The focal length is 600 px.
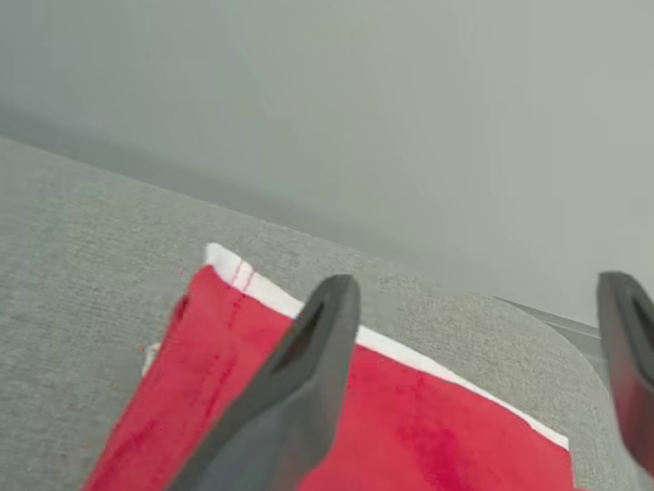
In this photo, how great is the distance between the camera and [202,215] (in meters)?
0.34

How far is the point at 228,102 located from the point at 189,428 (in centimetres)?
44.3

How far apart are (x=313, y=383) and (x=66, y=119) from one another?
627mm

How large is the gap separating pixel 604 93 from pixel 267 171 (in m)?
0.36

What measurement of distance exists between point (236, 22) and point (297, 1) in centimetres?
5.8

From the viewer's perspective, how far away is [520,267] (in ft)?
2.42

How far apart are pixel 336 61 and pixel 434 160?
0.484 feet

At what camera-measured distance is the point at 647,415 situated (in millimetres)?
75

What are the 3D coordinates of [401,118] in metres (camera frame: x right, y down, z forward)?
(0.075, -0.127, 0.595)

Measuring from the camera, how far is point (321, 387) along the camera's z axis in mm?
91

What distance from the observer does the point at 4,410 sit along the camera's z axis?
0.770 ft

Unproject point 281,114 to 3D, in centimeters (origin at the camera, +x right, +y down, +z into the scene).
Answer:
(-4.2, -12.8, 60.9)

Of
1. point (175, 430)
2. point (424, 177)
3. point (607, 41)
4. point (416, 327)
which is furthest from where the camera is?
point (424, 177)

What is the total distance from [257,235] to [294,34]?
279mm

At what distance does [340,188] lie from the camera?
671 mm

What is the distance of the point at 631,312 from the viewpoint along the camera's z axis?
0.09 metres

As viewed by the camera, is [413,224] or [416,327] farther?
[413,224]

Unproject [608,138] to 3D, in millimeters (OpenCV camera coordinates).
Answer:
(293, -112, 582)

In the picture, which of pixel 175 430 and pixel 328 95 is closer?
pixel 175 430

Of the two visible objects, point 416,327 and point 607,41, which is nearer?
point 416,327

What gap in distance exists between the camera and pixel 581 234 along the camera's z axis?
0.68 metres

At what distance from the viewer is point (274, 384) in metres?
0.09

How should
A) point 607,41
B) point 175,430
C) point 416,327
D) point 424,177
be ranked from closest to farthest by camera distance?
point 175,430 < point 416,327 < point 607,41 < point 424,177
